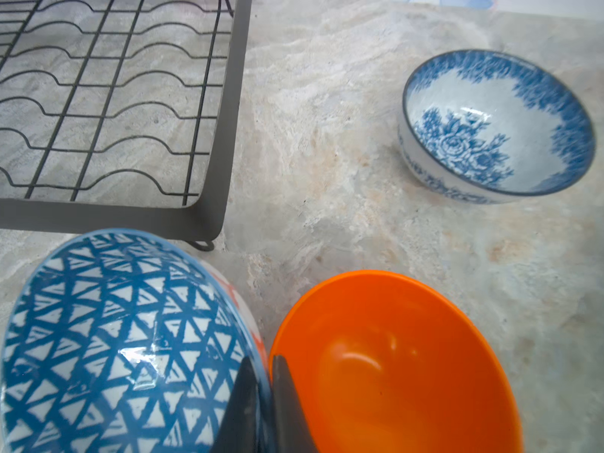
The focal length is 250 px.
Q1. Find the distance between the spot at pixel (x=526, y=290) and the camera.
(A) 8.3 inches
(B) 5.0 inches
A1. A

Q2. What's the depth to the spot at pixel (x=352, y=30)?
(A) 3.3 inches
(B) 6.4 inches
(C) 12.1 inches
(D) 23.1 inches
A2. C

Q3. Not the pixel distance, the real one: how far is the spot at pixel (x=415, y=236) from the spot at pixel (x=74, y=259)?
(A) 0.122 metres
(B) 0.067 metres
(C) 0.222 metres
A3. C

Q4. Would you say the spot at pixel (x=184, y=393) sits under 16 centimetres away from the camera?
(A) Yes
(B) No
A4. A

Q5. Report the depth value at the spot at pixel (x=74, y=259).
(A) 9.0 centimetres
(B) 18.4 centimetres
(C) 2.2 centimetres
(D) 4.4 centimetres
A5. A

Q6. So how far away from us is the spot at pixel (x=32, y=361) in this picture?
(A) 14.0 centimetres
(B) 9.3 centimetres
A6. B

